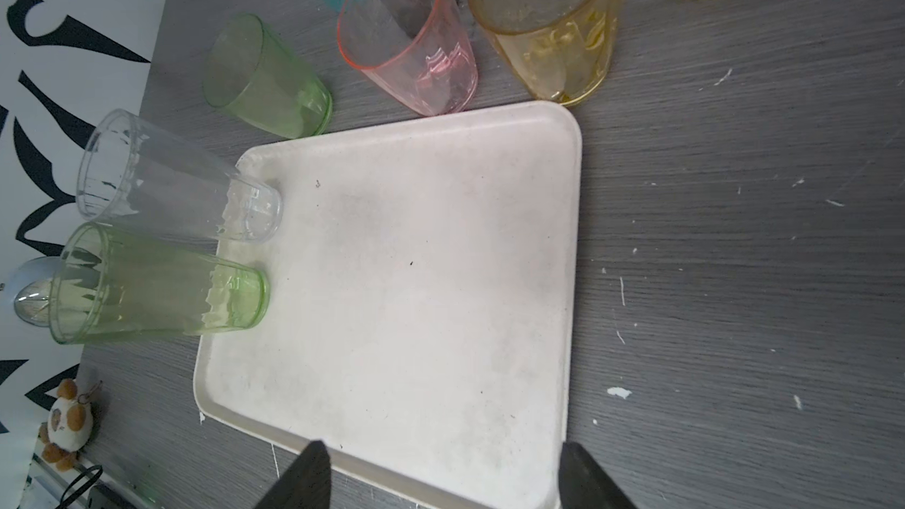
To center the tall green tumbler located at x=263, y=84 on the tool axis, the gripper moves 16.1 cm left and 6.8 cm up.
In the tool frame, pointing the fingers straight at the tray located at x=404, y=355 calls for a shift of 4.0 cm left and 11.1 cm down.
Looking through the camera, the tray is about 28.9 cm away.
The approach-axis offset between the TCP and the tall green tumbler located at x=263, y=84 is 26.9 cm.
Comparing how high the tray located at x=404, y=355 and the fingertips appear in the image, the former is higher.
